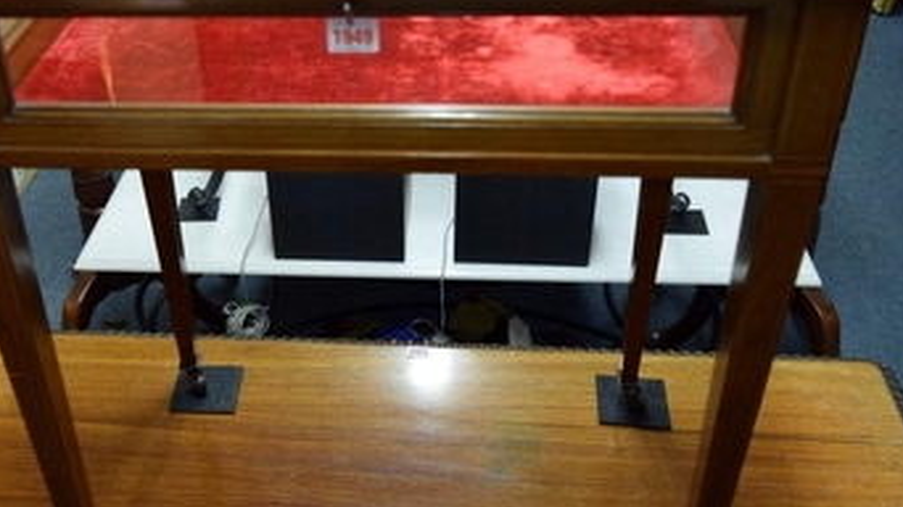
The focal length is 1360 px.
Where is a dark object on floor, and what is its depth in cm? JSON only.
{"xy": [524, 220], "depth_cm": 151.0}
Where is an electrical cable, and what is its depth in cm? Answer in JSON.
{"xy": [252, 310], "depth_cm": 168.1}
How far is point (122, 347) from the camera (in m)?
1.383
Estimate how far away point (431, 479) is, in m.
1.229
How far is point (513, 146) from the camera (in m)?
0.903
